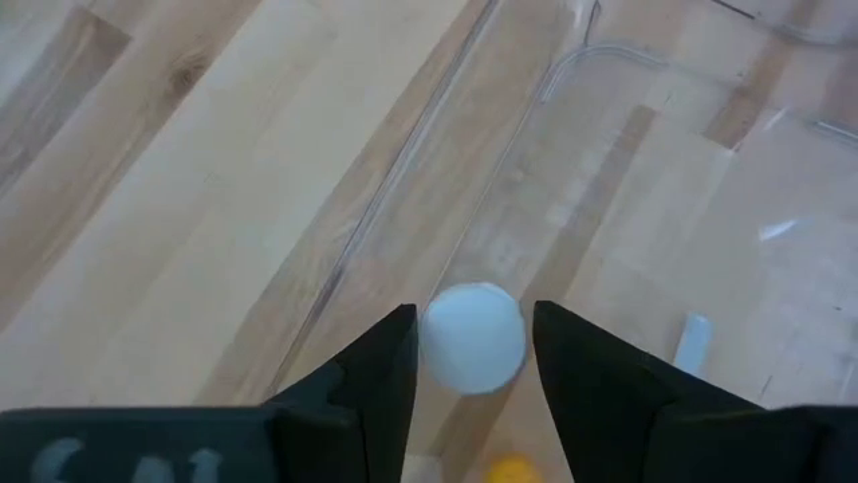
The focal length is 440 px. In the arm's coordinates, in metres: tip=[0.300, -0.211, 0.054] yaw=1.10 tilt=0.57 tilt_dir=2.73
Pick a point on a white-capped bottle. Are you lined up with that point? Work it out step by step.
White-capped bottle: at (472, 337)
Where the gripper would land: (473, 321)
Offset right in the picture ≈ -0.001 m
Offset up in the picture ≈ -0.005 m
Picture right, in the arm's axes = (cos(yaw), sin(yaw)) = (cos(1.10), sin(1.10)) = (0.454, 0.891)
Picture up, in the arm's axes = (-sin(yaw), cos(yaw)) = (-0.891, 0.454)
Move = offset right × picture right + offset up × picture up = -0.001 × (0.454, 0.891) + (-0.005) × (-0.891, 0.454) = (0.004, -0.003) m
Goal = tip + move = (0.300, -0.211) + (0.004, -0.003) = (0.304, -0.214) m
Distance to move = √(0.004² + (-0.003)²) = 0.005 m
Lined up (within 0.02 m)? 0.005 < 0.02, so yes
